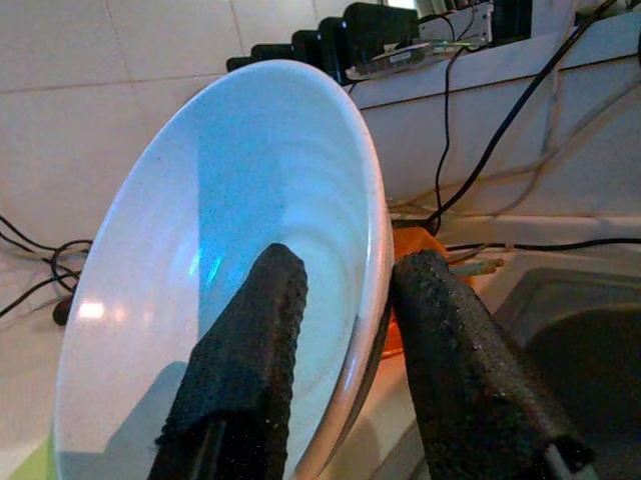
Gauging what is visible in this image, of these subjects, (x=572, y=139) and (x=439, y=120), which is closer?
(x=572, y=139)

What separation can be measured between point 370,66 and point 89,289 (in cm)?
40.6

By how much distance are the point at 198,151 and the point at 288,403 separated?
14.5 centimetres

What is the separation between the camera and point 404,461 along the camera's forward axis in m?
0.241

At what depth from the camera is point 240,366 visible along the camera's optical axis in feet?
0.201

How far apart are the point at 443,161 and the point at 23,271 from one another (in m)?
0.642

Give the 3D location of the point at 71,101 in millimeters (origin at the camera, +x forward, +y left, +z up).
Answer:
(650, 404, 216)

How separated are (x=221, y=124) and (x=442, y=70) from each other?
37.1 cm

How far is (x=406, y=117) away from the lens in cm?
52.1

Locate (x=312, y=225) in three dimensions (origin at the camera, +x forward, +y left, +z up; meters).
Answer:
(0.158, 0.002, 0.003)

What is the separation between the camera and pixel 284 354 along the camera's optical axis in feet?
0.222

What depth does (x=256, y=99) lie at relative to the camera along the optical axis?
6.13 inches

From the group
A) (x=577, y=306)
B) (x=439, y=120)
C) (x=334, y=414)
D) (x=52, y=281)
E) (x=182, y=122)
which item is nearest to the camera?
(x=334, y=414)

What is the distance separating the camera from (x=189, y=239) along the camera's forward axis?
0.197 metres

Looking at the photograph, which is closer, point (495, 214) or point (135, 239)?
point (135, 239)

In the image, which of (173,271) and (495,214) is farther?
(495,214)

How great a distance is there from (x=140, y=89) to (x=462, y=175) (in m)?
0.585

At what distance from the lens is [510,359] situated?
0.201 feet

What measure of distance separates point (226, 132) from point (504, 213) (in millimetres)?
407

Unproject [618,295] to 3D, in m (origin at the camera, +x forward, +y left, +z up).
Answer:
(0.353, -0.267, -0.056)

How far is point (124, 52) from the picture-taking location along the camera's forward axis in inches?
27.68

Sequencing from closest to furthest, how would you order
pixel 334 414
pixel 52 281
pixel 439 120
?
pixel 334 414 < pixel 439 120 < pixel 52 281

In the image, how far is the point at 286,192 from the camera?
167 millimetres
